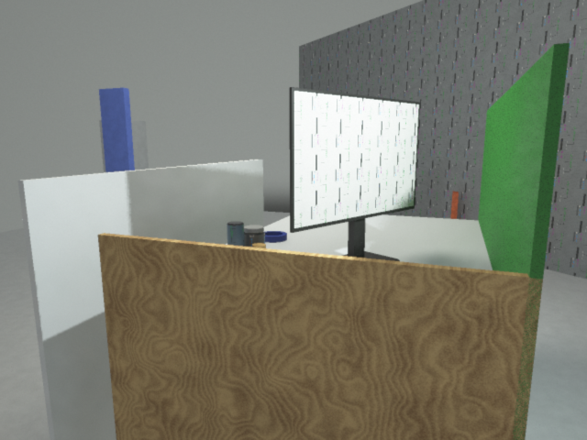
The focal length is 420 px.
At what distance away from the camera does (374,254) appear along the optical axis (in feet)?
4.564

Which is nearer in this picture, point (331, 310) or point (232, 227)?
point (331, 310)

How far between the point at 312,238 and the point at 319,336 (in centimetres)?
83.3

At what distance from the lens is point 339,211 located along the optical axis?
1207mm

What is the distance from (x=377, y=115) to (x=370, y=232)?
0.637m

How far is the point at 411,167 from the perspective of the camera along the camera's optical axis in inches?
56.43

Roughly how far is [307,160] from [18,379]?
1749 mm

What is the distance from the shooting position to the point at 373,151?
127.8 cm

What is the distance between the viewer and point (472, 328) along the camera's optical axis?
0.734 meters

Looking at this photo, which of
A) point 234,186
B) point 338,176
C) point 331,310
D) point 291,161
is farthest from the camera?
point 234,186

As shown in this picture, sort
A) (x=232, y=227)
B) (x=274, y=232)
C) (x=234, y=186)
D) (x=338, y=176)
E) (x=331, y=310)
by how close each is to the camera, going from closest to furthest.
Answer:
(x=331, y=310) → (x=338, y=176) → (x=232, y=227) → (x=274, y=232) → (x=234, y=186)

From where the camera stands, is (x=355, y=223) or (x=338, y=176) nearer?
(x=338, y=176)

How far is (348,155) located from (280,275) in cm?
49.4

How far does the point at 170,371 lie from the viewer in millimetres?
1007

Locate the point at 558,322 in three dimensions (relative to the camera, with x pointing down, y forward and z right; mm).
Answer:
(608, 2469, 1573)

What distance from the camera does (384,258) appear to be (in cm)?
133.6

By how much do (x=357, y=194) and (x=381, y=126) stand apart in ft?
0.760

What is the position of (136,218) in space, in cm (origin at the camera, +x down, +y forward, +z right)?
(-0.5, 147.1, -55.7)

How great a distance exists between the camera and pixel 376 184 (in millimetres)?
1311

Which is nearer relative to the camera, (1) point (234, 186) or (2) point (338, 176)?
(2) point (338, 176)

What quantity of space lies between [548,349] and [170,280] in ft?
6.762

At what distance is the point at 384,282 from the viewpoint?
2.549ft

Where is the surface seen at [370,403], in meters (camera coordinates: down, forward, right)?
(0.368, 0.831, 0.153)
